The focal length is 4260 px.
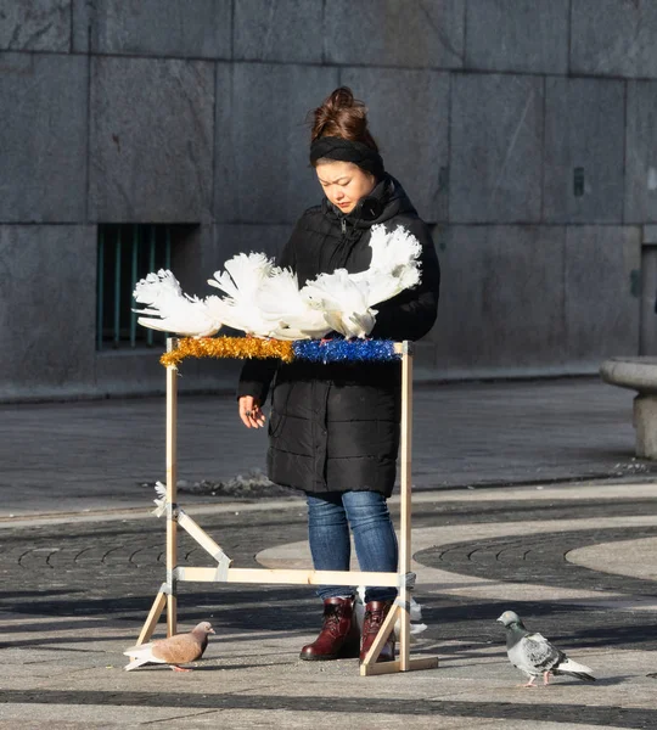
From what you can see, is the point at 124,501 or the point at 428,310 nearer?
the point at 428,310

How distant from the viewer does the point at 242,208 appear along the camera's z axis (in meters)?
41.6

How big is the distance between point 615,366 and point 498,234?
15085 millimetres

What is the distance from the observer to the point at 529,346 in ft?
154

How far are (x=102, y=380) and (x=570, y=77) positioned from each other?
9.33 metres

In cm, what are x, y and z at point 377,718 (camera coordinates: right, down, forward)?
(14, 99, 1191)

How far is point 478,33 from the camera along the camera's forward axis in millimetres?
45125

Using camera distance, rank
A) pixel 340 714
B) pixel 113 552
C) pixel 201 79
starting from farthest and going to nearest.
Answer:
1. pixel 201 79
2. pixel 113 552
3. pixel 340 714

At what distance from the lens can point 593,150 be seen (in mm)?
47812

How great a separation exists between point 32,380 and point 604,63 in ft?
37.3

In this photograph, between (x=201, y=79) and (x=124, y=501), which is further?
(x=201, y=79)

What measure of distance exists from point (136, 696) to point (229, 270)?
1.81 m

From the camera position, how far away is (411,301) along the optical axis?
45.4ft

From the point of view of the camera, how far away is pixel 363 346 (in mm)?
13461

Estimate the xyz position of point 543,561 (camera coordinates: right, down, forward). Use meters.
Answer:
(1.00, 0.91, 19.81)

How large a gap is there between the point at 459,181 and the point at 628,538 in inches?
922

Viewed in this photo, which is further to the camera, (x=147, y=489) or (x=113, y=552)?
(x=147, y=489)

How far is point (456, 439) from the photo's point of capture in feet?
109

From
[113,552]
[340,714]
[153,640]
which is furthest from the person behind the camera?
[113,552]

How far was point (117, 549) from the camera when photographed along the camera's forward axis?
2064cm

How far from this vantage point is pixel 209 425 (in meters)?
35.1

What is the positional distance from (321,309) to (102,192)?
85.9ft

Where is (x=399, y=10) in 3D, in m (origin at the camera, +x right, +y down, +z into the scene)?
(0.73, -3.65, 43.78)
